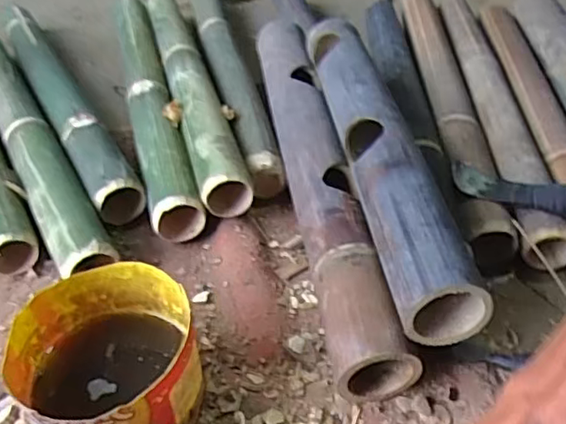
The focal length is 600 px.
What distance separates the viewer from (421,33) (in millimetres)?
995

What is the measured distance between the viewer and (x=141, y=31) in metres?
1.017

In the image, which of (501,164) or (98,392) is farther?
(501,164)

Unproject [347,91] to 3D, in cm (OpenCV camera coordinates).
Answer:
(7.4, -14.0, 70.0)

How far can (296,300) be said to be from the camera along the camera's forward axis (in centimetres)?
62.5

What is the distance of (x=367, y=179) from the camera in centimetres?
58.6

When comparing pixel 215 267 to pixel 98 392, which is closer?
pixel 98 392

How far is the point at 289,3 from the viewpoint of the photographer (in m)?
1.122

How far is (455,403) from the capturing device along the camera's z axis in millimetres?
538

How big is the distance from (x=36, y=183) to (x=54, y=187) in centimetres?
3.2

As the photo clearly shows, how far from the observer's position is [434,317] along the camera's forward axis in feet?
1.634

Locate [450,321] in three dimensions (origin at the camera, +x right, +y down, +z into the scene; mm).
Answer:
(139, 91, 502)

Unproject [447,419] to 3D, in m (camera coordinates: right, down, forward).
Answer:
(0.143, 0.180, 0.524)

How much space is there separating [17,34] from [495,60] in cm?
79.3

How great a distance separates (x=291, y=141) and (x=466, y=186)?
0.208 m

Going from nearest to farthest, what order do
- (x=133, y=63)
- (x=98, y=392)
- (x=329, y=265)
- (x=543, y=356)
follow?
(x=543, y=356) → (x=98, y=392) → (x=329, y=265) → (x=133, y=63)

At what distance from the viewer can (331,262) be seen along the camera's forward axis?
0.569m

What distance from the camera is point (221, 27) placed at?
1020 mm

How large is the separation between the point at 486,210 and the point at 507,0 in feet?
2.054

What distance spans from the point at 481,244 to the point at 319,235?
0.177 metres

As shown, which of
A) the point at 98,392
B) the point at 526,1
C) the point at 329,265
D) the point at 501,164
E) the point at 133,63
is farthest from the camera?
the point at 526,1

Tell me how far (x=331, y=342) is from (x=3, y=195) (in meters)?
0.409

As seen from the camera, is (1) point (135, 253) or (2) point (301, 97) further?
(2) point (301, 97)
